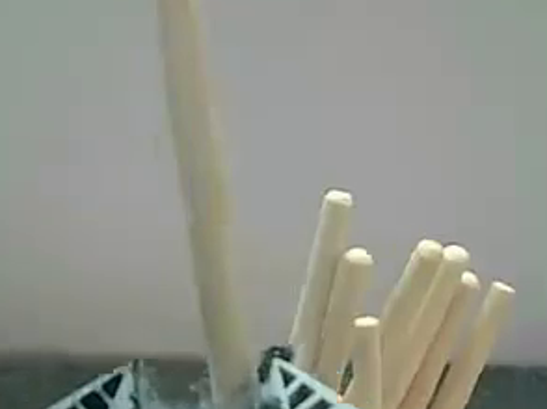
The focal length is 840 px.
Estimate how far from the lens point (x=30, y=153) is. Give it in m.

Estimated at 0.309 m.

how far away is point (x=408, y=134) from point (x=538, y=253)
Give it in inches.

Roughly 4.1 in.

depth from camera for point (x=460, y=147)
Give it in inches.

Approximately 13.9 in.

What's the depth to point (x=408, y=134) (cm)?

Its depth is about 34.4 cm.

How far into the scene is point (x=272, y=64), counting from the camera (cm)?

Around 31.0 cm.

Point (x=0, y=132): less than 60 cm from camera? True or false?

True.

